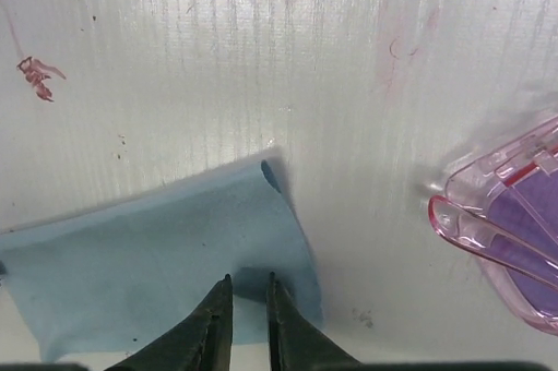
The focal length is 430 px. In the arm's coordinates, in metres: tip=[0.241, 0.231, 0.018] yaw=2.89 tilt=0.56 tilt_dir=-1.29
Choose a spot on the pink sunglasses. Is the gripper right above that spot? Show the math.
Pink sunglasses: pixel (532, 239)
Where the gripper would land: (253, 285)
Gap right in the image: about 0.083 m
Gap up in the image: about 0.028 m
Image right, in the arm's axes = (cos(yaw), sin(yaw)) = (cos(2.89), sin(2.89)) = (-0.969, 0.249)
Image up, in the arm's axes = (-sin(yaw), cos(yaw)) = (-0.249, -0.969)
Move = gap right * image right + gap up * image up = 0.083 * (-0.969, 0.249) + 0.028 * (-0.249, -0.969) = (-0.087, -0.006) m
Goal = tip + move = (0.241, 0.231) + (-0.087, -0.006) = (0.154, 0.225) m
Distance to move = sqrt((-0.087)^2 + (-0.006)^2) = 0.087 m
Lined up (within 0.02 m)? 0.087 >= 0.02, so no
